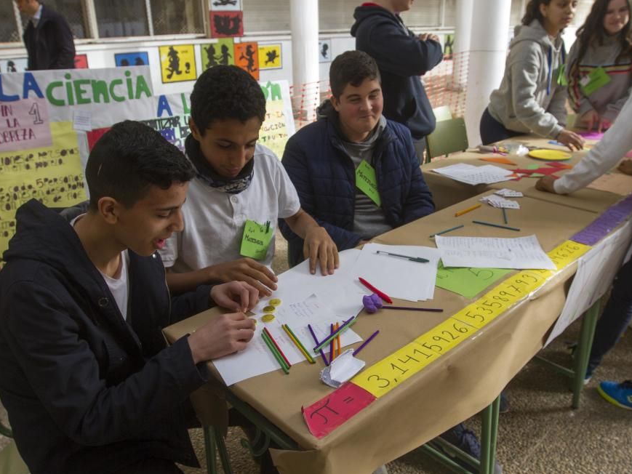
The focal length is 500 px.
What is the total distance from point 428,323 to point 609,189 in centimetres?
136

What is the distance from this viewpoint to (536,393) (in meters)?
1.98

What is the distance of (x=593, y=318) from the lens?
5.88 feet

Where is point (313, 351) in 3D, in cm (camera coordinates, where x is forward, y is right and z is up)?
(101, -1, -23)

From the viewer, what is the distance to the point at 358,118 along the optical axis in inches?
68.9

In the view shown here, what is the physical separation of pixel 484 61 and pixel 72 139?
4002 mm

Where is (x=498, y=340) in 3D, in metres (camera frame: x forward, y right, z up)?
(1.12, 0.41, -0.23)

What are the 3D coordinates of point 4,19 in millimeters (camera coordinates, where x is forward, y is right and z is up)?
(4890, -3062, 2131)

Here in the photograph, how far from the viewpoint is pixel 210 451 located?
1253 millimetres

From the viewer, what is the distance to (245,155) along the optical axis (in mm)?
1340

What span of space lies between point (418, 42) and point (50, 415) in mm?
2023

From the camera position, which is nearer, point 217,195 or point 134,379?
point 134,379

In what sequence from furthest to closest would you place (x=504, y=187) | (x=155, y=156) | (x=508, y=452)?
(x=504, y=187), (x=508, y=452), (x=155, y=156)

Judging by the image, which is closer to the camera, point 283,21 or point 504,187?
point 504,187

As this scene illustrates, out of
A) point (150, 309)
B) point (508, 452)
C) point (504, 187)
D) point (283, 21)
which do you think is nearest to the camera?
point (150, 309)

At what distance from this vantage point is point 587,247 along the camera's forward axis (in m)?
1.48

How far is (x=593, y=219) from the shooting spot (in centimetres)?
170

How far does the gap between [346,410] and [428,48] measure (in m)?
1.86

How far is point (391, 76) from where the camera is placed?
2.40 metres

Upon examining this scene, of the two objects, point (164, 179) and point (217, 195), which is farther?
point (217, 195)

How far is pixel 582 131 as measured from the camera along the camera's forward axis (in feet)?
9.81

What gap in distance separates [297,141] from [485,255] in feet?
2.65

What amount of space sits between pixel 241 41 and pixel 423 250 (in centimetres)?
558
